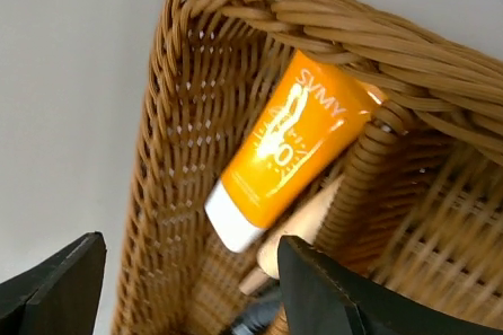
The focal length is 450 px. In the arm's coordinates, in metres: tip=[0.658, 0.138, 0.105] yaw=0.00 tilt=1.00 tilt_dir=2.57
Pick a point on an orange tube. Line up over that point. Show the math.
Orange tube: pixel (290, 146)
Where the gripper would land: (311, 197)
Offset right in the picture ≈ -0.011 m
Offset up in the picture ≈ 0.020 m
Picture right, in the arm's axes = (cos(yaw), sin(yaw)) = (cos(0.00), sin(0.00)) = (1.000, 0.000)
Picture up, in the arm's axes = (-sin(yaw), cos(yaw)) = (0.000, 1.000)
Move = offset right * picture right + offset up * picture up = -0.011 * (1.000, 0.000) + 0.020 * (0.000, 1.000) = (-0.011, 0.020) m
Target = tip + move = (0.658, 0.138) + (-0.011, 0.020) = (0.647, 0.158) m
Length of the move = sqrt((-0.011)^2 + 0.020^2) = 0.023 m
Lined up before the move (within 0.02 m)? 0.023 >= 0.02, so no
